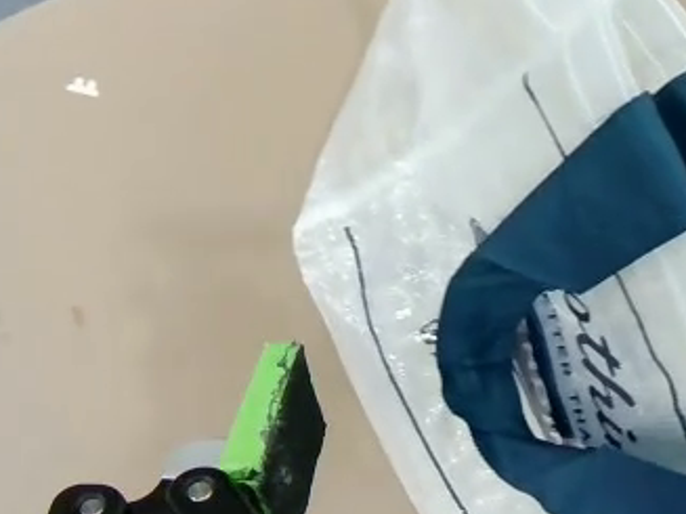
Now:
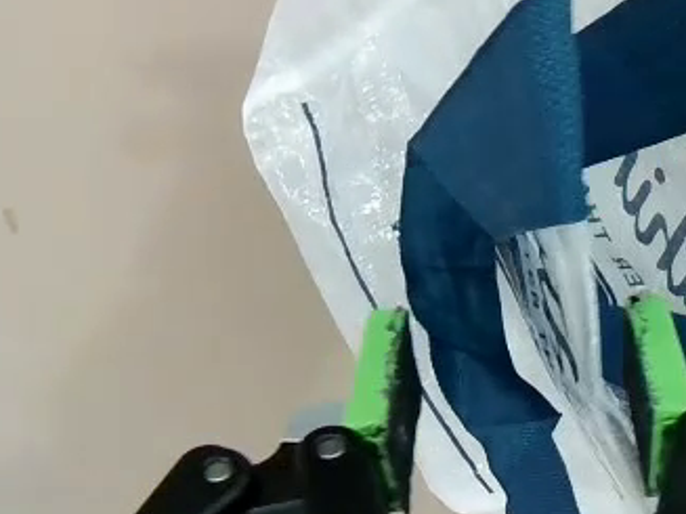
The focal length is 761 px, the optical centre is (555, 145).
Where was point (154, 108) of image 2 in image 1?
[214, 229]
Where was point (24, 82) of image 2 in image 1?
[97, 199]
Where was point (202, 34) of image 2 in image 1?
[259, 170]
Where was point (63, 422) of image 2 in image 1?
hidden
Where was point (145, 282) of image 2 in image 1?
[198, 379]
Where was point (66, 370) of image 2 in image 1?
[118, 454]
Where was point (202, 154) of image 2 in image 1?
[255, 271]
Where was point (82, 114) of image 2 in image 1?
[150, 230]
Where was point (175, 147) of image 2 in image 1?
[231, 264]
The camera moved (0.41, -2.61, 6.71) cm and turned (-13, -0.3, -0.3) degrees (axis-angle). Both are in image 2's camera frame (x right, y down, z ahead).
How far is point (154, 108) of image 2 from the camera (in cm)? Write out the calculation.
In image 1: (214, 229)
Lens distortion: too large to triangulate
Depth ≈ 33.1 cm
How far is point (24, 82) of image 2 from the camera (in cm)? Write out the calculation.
In image 1: (97, 199)
Lens distortion: too large to triangulate
Depth ≈ 31.4 cm
